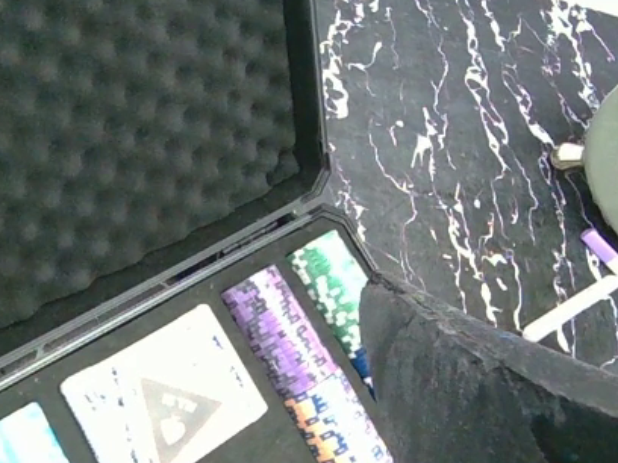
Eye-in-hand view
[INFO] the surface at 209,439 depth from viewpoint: 0.331 meters.
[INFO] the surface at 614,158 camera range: 0.581 meters.
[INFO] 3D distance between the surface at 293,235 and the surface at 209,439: 0.134 meters.
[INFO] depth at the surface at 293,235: 0.407 meters.
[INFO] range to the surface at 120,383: 0.316 meters.
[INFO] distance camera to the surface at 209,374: 0.342 meters.
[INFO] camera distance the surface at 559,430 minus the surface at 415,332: -0.042 meters.
